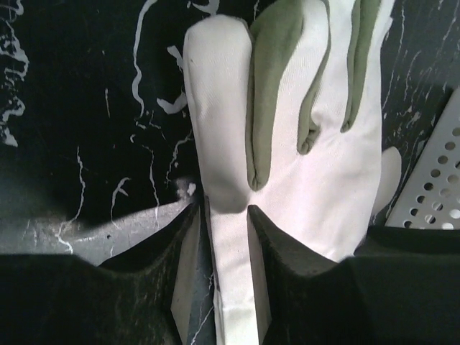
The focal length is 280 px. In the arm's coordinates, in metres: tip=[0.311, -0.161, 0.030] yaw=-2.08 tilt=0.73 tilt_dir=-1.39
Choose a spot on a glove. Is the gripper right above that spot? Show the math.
Glove: at (283, 93)
Spot straight below the gripper: (216, 205)
Error right in the image ≈ 0.035 m
Error up in the image ≈ 0.057 m
Image right, in the arm's axes = (cos(yaw), sin(yaw)) = (cos(-2.08), sin(-2.08)) = (-0.487, -0.873)
Image up, in the arm's axes = (-sin(yaw), cos(yaw)) = (0.873, -0.487)
Move = error right × image right + error up × image up = 0.035 × (-0.487, -0.873) + 0.057 × (0.873, -0.487) = (0.033, -0.058) m
Target = tip + move = (0.311, -0.161) + (0.033, -0.058) = (0.344, -0.219) m
Distance to move = √(0.033² + (-0.058)²) = 0.067 m
Lined up (within 0.02 m)? 0.067 ≥ 0.02, so no
